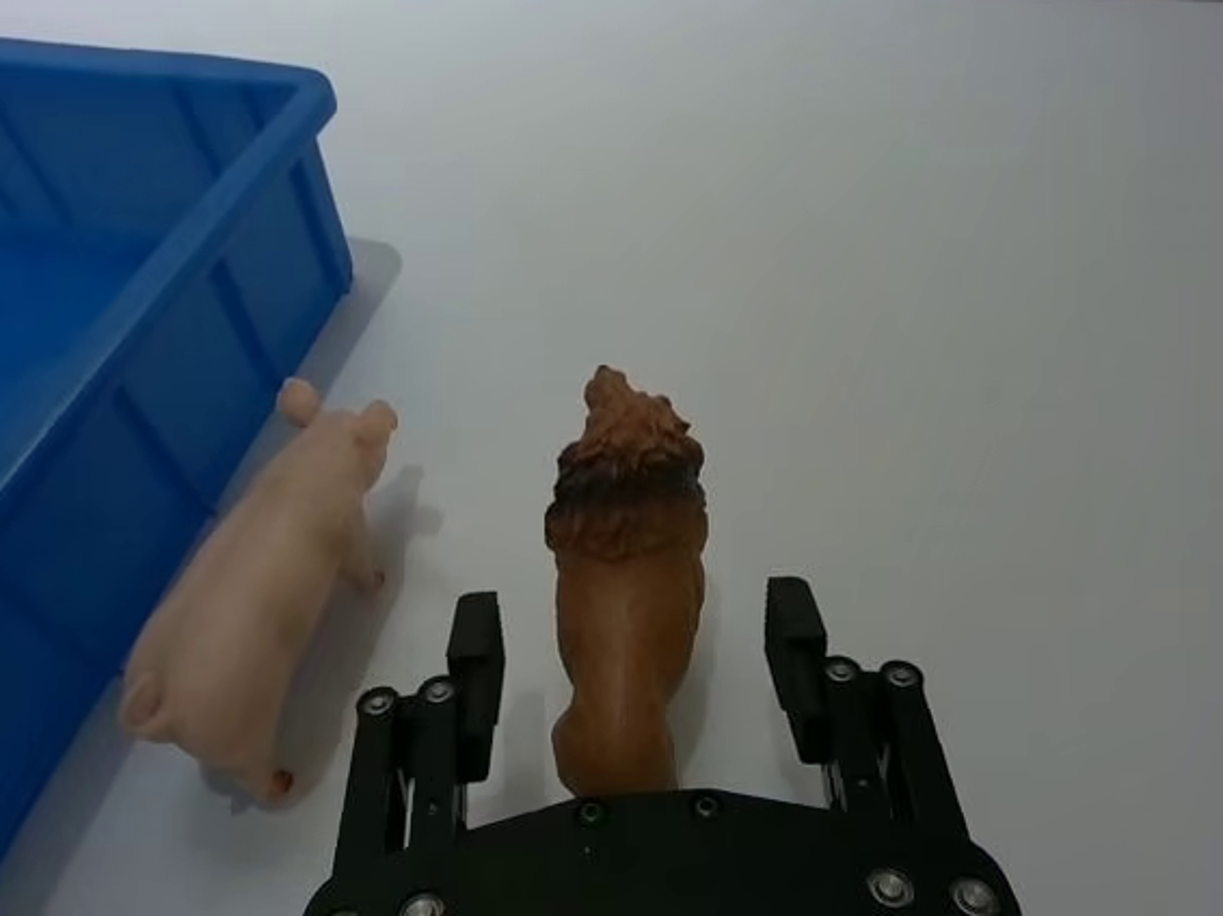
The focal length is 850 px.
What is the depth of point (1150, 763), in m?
0.19
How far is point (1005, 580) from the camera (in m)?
0.22
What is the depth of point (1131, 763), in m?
0.19
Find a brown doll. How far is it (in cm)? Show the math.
Pixel: (627, 528)
Opposite edges: (556, 581), (703, 581)
Apparent span = 703 - 556 = 147 px
True span ≈ 2.8 cm
Depth = focal length * true span / apparent span = 850 * 2.8 / 147 = 16.2 cm
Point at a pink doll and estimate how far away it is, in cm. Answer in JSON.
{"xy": [266, 601], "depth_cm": 17.1}
